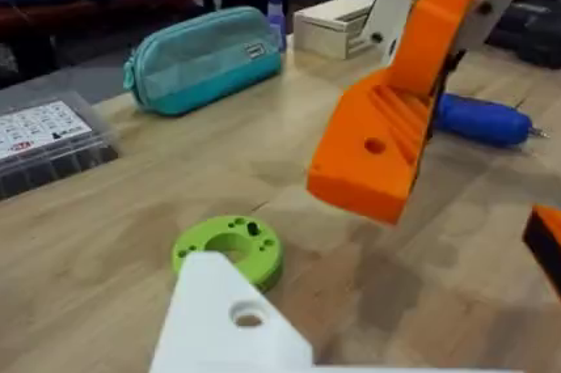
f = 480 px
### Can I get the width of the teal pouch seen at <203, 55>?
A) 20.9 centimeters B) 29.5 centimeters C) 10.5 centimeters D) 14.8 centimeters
C)

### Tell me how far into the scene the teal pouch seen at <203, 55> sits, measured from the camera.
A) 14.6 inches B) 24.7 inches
B)

